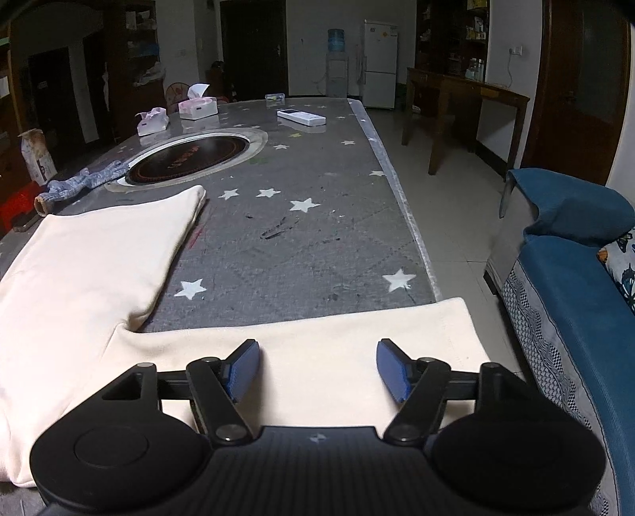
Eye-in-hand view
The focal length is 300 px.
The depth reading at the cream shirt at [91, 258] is 232 mm.
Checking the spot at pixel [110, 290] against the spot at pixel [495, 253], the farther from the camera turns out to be the spot at pixel [495, 253].
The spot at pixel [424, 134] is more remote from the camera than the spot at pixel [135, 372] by 2821 mm.
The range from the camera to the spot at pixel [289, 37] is 3414 mm.
